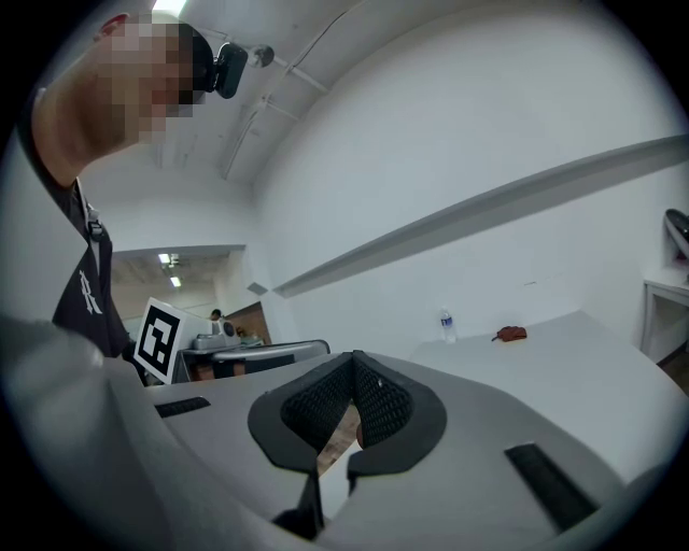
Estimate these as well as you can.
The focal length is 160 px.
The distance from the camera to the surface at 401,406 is 2.4 in.
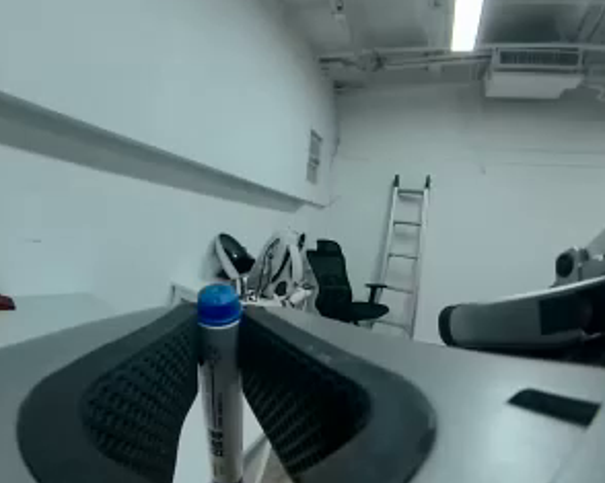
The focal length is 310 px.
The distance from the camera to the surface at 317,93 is 109.5 in.
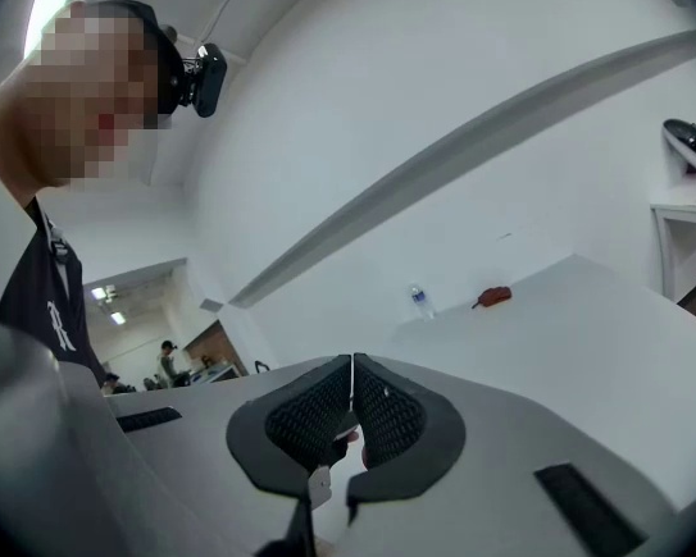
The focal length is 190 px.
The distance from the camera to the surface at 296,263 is 48.0 in.
